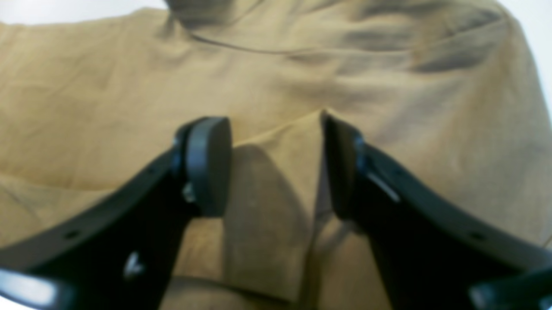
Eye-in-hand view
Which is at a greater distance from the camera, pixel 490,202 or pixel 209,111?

Pixel 209,111

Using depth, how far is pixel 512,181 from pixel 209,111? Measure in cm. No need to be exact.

Approx. 16 cm

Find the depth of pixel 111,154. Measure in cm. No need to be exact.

Approx. 16 cm

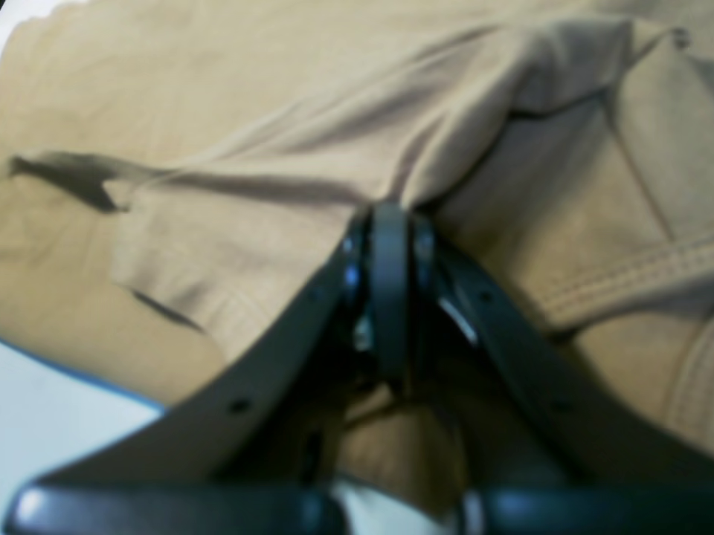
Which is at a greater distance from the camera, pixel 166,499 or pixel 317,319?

Pixel 317,319

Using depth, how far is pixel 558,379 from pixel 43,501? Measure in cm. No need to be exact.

Approx. 6 cm

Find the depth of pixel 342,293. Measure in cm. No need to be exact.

Approx. 9 cm

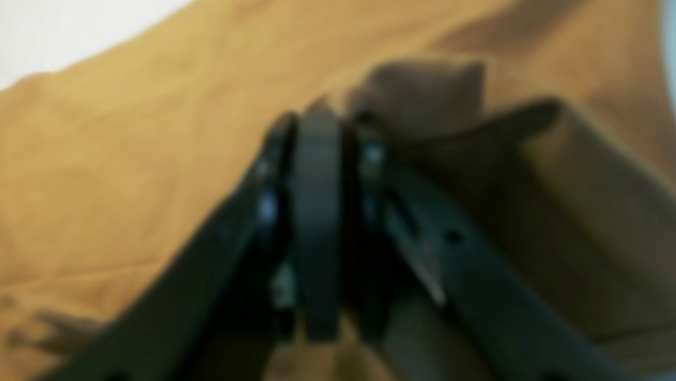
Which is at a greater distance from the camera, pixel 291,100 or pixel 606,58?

Pixel 291,100

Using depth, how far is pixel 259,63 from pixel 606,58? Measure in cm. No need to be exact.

Approx. 18 cm

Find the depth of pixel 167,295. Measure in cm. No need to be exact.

Approx. 7 cm

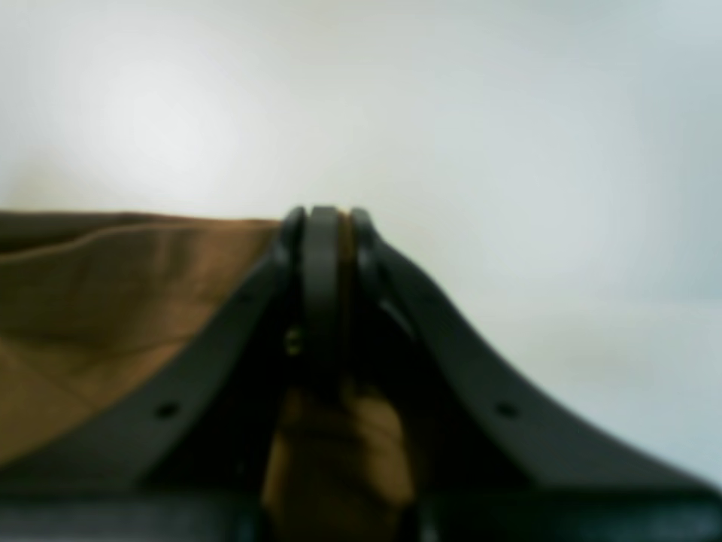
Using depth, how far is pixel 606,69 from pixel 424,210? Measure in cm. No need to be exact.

Approx. 8 cm

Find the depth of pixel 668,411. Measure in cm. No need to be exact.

Approx. 12 cm

